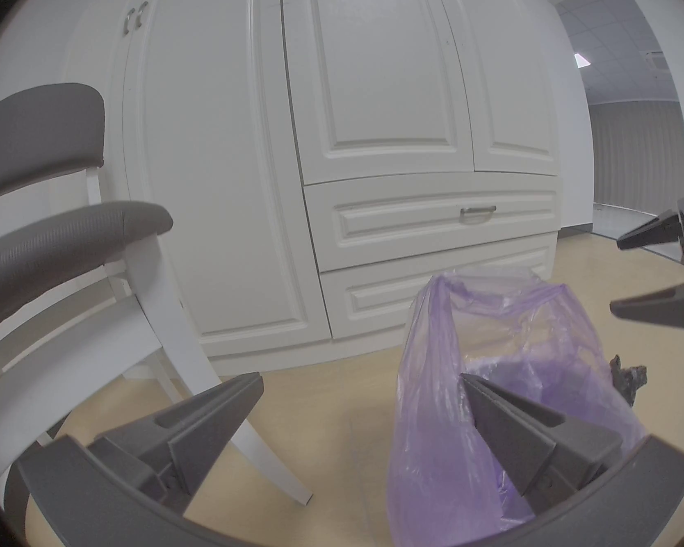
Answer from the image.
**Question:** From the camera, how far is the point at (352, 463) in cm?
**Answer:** Around 29.6 cm.

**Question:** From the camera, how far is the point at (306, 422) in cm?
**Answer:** Around 39.2 cm.

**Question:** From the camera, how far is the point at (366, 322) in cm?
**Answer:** Around 51.9 cm.

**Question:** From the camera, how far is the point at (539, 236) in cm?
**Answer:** Around 49.9 cm.

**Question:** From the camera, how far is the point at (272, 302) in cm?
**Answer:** Around 47.2 cm.

